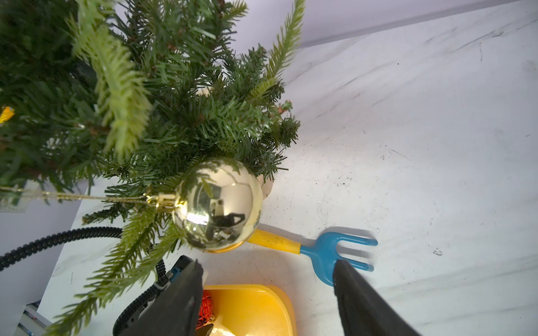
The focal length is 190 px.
Operator: The shiny gold ornament near (218, 205) right of the gripper?
Robot: no
Operator: In the camera on the hand, the shiny gold ornament near (218, 205) is how much up or down from the gripper center line? [centimeters]
Robot: up by 1.7cm
Operator: What's the remaining forward stroke to the shiny gold ornament near (218, 205)? [centimeters]
Robot: about 2.7cm
